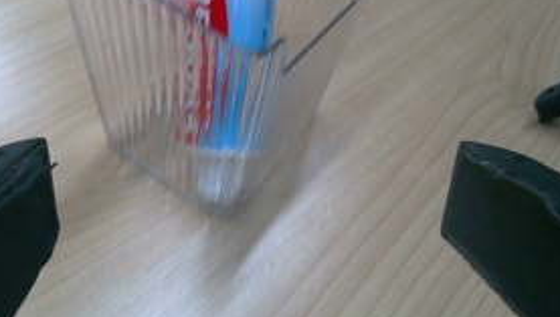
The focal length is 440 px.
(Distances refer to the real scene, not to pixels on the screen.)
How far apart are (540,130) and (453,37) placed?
3.71 inches

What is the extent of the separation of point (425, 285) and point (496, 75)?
181 mm

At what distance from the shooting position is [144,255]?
0.193 metres

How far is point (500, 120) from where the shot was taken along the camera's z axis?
0.296m

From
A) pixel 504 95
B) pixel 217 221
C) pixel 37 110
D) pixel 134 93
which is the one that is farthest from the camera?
pixel 504 95

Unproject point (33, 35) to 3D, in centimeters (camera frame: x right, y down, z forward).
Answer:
(-16.1, -8.1, 26.8)

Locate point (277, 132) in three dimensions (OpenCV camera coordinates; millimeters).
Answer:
(-2, -12, 204)

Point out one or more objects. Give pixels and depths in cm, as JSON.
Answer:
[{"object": "cup", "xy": [199, 116], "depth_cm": 17.1}, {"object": "tube", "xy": [239, 15], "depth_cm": 17.6}]

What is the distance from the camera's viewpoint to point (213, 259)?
0.651 ft

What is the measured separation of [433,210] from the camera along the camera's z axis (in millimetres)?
240

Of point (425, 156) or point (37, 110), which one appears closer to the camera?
point (37, 110)

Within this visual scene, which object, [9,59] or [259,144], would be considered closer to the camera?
[259,144]

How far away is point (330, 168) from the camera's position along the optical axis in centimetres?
24.5

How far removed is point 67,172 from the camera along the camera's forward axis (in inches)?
8.31

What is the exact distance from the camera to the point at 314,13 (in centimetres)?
23.4

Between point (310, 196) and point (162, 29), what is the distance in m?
0.118

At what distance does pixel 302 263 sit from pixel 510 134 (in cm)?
16.6

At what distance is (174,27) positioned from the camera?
147 mm
